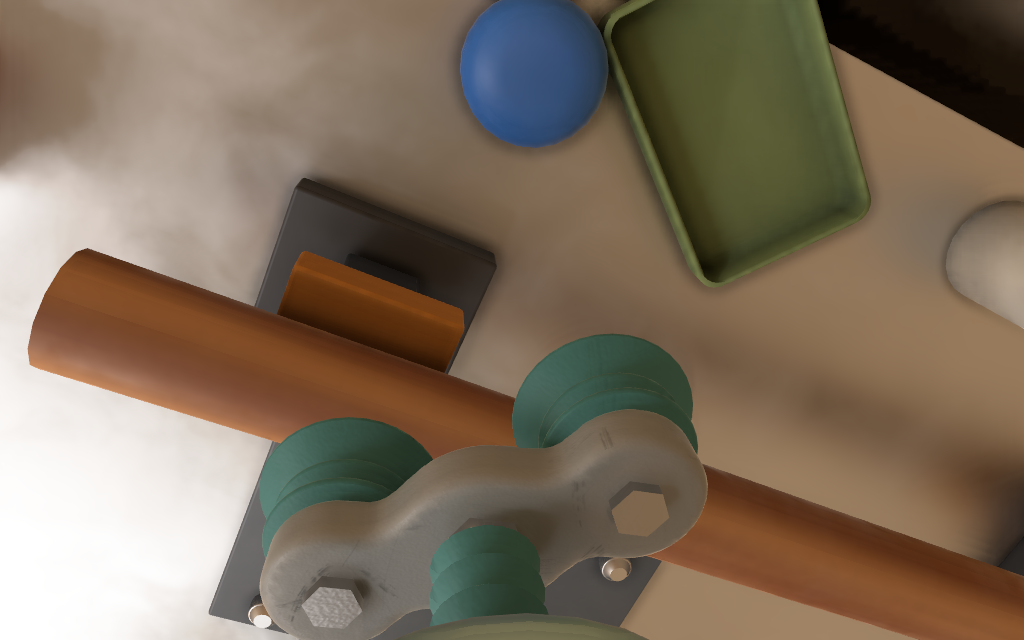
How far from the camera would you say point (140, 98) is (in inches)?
12.66

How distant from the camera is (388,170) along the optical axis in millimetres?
344

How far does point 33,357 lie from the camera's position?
23.3 centimetres

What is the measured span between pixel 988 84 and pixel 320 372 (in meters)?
0.672

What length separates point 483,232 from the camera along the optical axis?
360 millimetres

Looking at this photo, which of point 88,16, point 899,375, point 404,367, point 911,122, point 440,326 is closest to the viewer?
point 404,367

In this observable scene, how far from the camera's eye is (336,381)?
9.85 inches

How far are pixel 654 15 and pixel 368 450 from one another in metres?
0.270

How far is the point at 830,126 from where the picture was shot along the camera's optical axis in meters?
0.347

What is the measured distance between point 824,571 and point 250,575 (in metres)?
0.305

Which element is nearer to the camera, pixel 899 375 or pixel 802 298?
pixel 802 298

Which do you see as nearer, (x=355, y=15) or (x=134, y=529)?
(x=355, y=15)

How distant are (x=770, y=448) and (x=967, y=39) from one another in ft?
1.186

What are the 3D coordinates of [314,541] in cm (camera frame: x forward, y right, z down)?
(10.6, -2.9, 3.2)

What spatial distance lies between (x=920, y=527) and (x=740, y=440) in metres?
0.149

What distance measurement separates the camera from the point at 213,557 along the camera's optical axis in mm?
425

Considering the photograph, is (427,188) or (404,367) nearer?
(404,367)

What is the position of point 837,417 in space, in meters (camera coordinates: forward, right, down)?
(0.425, 0.192, 0.057)

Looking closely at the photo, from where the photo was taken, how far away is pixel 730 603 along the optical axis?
0.477m

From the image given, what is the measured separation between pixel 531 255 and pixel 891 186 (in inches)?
7.40

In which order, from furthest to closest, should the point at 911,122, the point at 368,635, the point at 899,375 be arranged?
1. the point at 899,375
2. the point at 911,122
3. the point at 368,635

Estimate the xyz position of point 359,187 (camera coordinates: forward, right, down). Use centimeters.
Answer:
(34.6, -7.3, -6.4)

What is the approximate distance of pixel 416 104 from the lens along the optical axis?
1.093 ft
